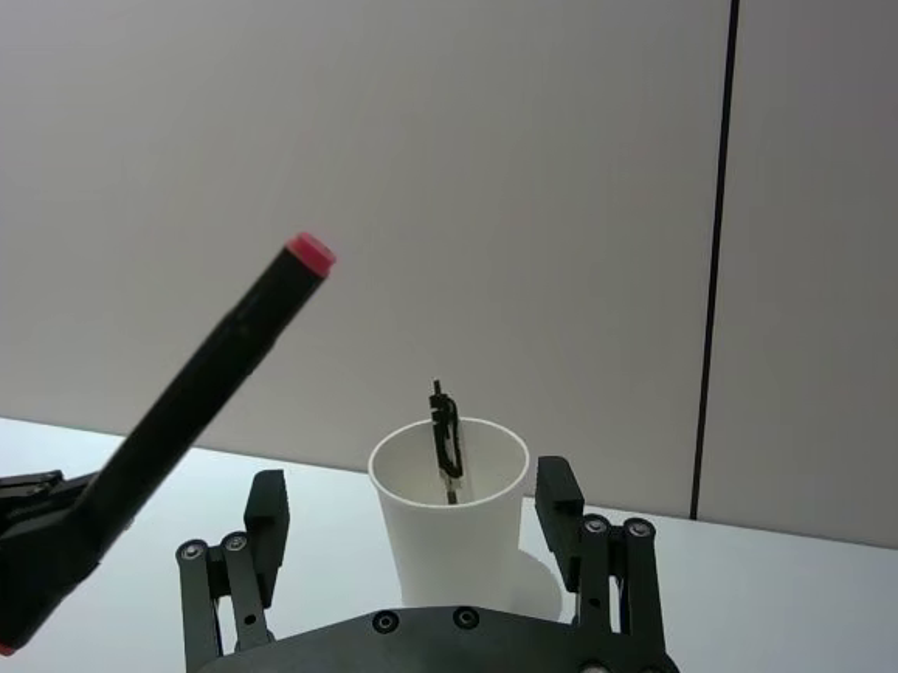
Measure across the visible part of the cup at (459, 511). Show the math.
Actual span ≈ 7.1 cm
Opposite edges: (381, 508), (519, 515)
Span in pixels = sqrt((519 - 381)^2 + (515 - 508)^2) = 138 px
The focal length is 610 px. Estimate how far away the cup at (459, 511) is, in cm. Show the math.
Depth = focal length * actual span / span in pixels = 610 * 7.1 / 138 = 31.4 cm
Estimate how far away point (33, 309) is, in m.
0.606
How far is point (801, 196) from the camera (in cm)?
33.8
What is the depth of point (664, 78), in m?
0.339
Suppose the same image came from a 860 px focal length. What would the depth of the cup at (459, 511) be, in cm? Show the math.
Depth = focal length * actual span / span in pixels = 860 * 7.1 / 138 = 44.2 cm
